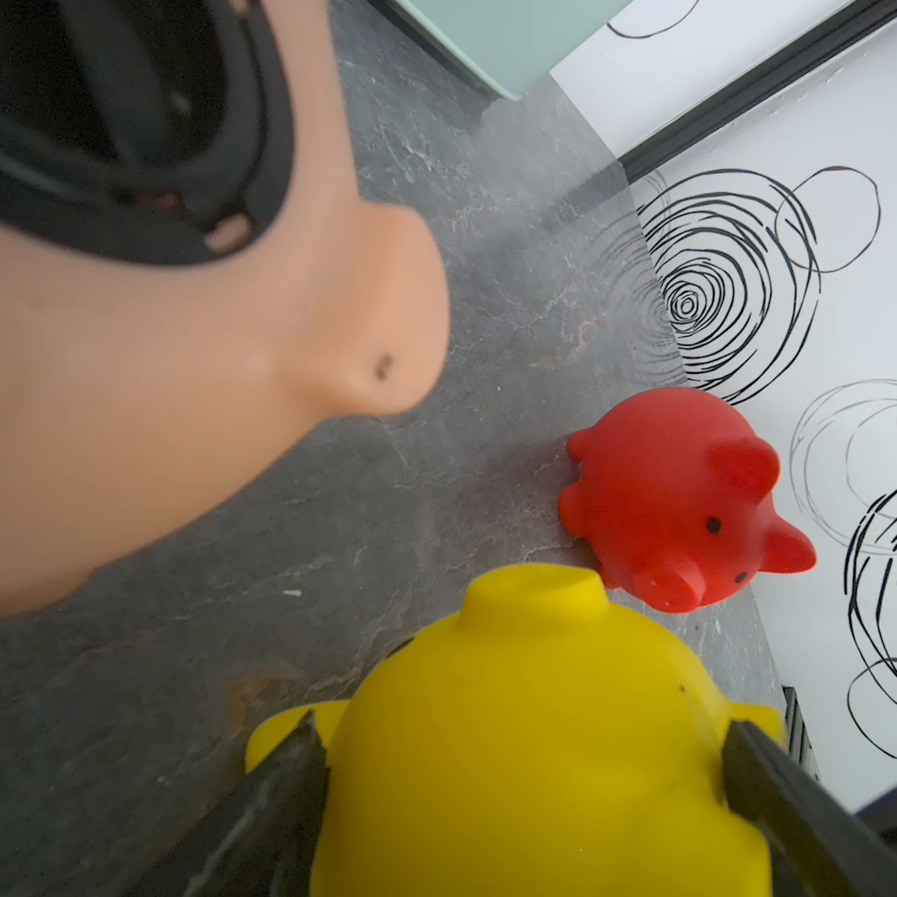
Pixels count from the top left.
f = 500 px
Ignore everything else; how wide is the red piggy bank seen at column 668, row 498?
(A) 6.0 centimetres (B) 3.4 centimetres (C) 10.4 centimetres (D) 18.3 centimetres
Answer:
C
Looking at this photo, what's the depth of the pale pink piggy bank seen at column 78, row 405?
(A) 3.9 centimetres (B) 6.0 centimetres
Answer:
A
Who's closer to the camera, the yellow piggy bank seen at column 537, row 644 or the red piggy bank seen at column 668, row 498?
(A) the red piggy bank (B) the yellow piggy bank
Answer:
B
